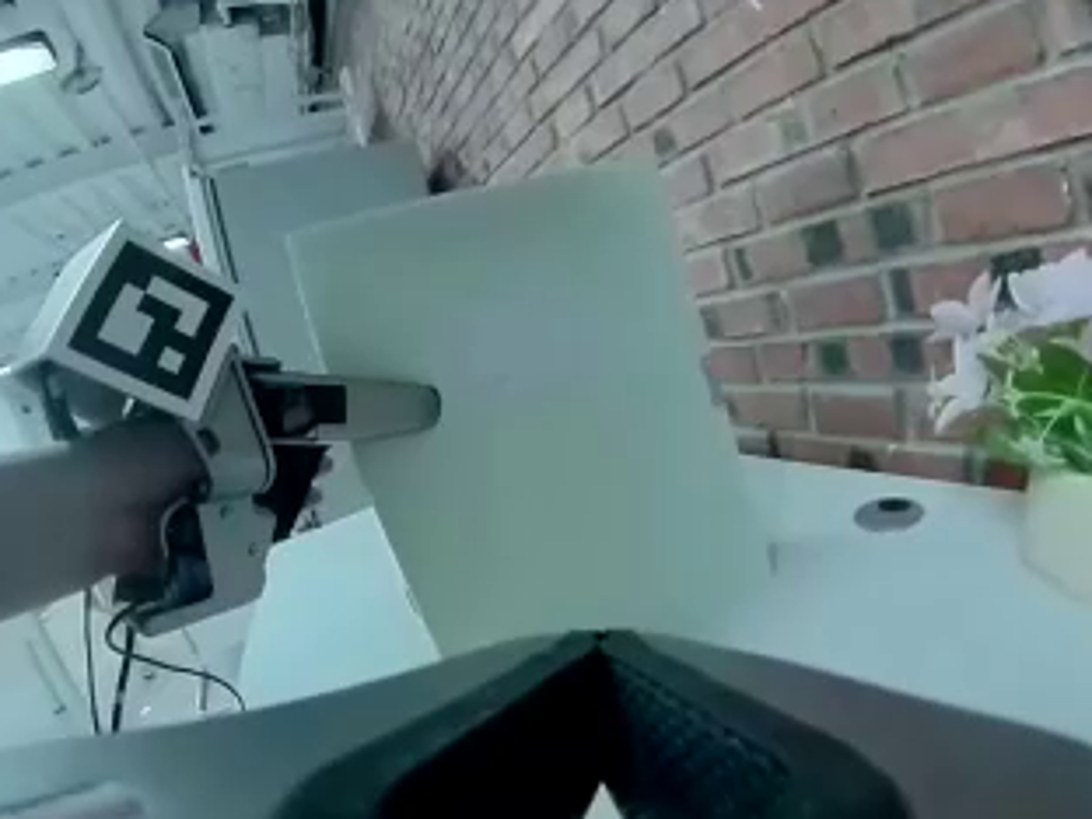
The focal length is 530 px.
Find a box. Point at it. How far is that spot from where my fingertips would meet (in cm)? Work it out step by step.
Where the fingertips would meet: at (564, 617), depth ≈ 10.7 cm
Box: at (533, 386), depth ≈ 31.5 cm
Forward = object depth - fingertip depth = 31.5 - 10.7 = 20.8 cm
Right of the fingertips ≈ -3.1 cm
Down from the fingertips ≈ -4.2 cm
Straight-line distance = √(forward² + right² + down²) = √(20.8² + (-3.1)² + (-4.2)²) = 21.4 cm
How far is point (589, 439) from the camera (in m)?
0.33
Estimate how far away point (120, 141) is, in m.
2.52
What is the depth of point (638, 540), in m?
0.34
